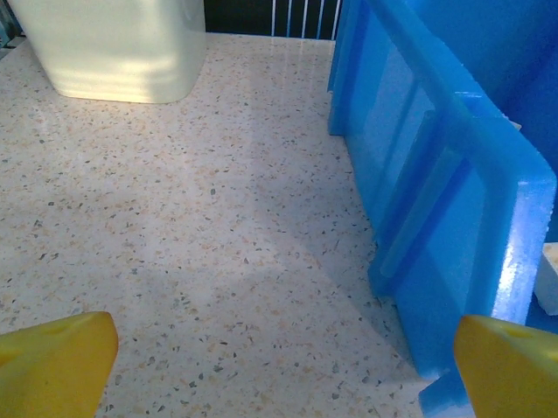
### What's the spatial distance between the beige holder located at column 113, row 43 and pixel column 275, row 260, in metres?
0.207

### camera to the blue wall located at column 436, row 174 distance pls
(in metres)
0.118

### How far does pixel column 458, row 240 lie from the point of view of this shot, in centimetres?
11.3

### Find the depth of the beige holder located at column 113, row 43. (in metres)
0.255

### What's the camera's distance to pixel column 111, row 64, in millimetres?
265

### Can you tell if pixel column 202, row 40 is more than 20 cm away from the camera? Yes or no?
yes

